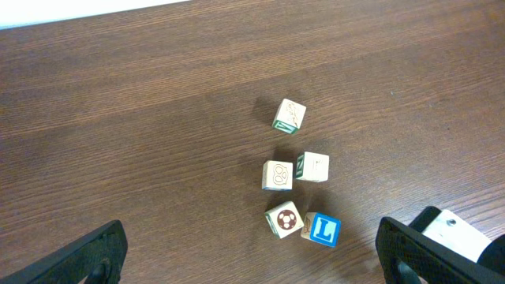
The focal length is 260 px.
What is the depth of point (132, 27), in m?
0.349
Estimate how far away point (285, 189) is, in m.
0.295
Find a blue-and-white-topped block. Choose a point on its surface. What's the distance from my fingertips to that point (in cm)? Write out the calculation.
Where the fingertips would meet: at (250, 233), depth ~ 9.5 cm
Blue-and-white-topped block: at (321, 225), depth ~ 28.3 cm
Ahead = object depth - fingertip depth = 28.3 - 9.5 = 18.8 cm
Right of the fingertips ~ 7.6 cm
Down from the fingertips ~ 5.7 cm
Distance = sqrt(ahead**2 + right**2 + down**2) = sqrt(18.8**2 + 7.6**2 + 5.7**2) = 21.1 cm
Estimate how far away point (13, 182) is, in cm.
28.0
